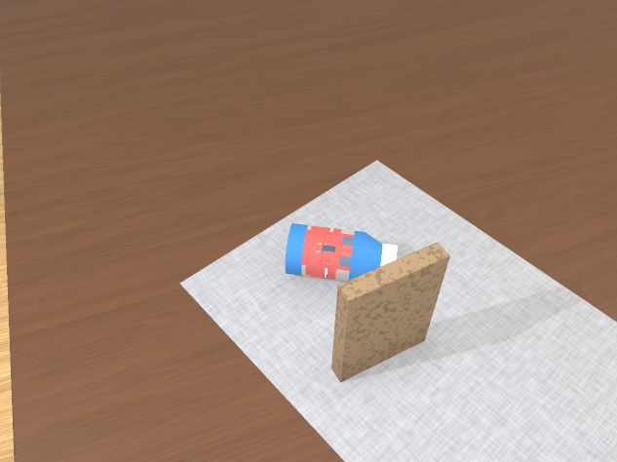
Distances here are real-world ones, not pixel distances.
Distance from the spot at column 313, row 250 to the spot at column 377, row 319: 10.8cm
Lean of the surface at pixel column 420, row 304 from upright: 0°
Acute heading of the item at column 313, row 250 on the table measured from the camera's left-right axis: 9°
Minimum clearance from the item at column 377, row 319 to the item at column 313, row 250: 4.4cm
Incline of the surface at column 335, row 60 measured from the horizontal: 0°
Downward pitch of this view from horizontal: 48°
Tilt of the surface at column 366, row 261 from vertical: 35°
